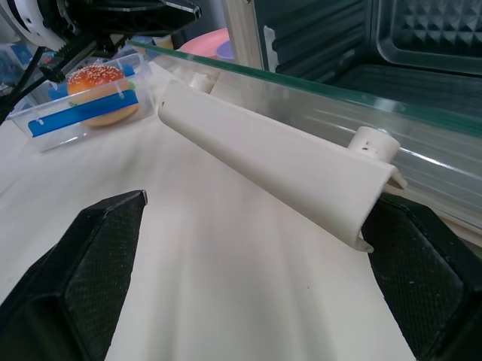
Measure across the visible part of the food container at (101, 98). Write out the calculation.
Actual size ≈ 17.8 cm
Edge pixels: (20, 128), (147, 82)
Apparent size = √((147 - 20)² + (128 - 82)²) = 135 px
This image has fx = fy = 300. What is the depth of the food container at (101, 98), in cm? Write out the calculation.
Depth = focal length × actual size / apparent size = 300 × 17.8 / 135 = 39.6 cm
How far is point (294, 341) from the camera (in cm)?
16.6
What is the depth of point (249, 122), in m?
0.11
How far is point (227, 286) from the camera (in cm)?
20.4
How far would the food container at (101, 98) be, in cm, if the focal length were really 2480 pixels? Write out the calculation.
Depth = focal length × actual size / apparent size = 2480 × 17.8 / 135 = 327.0 cm
